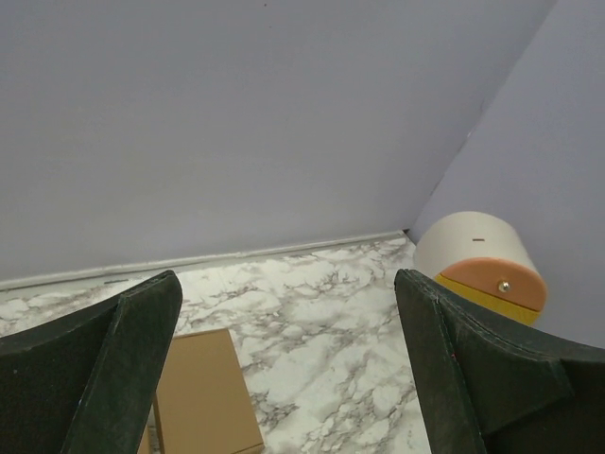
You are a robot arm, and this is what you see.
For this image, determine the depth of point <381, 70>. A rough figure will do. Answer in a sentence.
Its depth is about 0.68 m.
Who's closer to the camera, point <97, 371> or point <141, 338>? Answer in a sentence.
Point <97, 371> is closest.
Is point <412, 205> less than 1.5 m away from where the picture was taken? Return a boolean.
true
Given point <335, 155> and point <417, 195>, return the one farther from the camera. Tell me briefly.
Point <417, 195>.
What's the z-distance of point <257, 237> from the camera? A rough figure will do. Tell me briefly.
Roughly 0.84 m from the viewpoint.
